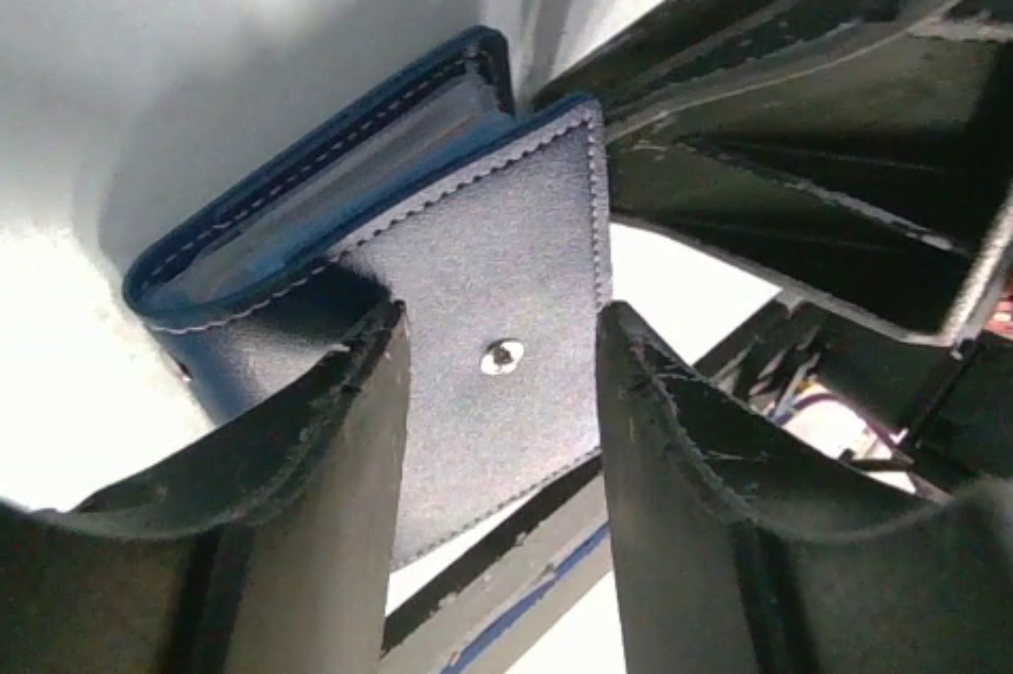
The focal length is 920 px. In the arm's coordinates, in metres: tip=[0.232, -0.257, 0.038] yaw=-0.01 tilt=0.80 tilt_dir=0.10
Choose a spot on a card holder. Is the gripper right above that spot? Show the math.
Card holder: at (428, 205)
Spot straight below the gripper: (449, 285)
Error right in the image: about 0.000 m
Error up in the image: about 0.017 m
Image right, in the arm's axes = (cos(yaw), sin(yaw)) = (cos(-0.01), sin(-0.01)) = (1.000, -0.010)
Image up, in the arm's axes = (-sin(yaw), cos(yaw)) = (0.010, 1.000)
Move = error right * image right + error up * image up = 0.000 * (1.000, -0.010) + 0.017 * (0.010, 1.000) = (0.000, 0.017) m
Target = tip + move = (0.232, -0.257) + (0.000, 0.017) = (0.232, -0.240) m
Distance to move = sqrt(0.000^2 + 0.017^2) = 0.017 m
Lined up (within 0.02 m)? 0.017 < 0.02, so yes
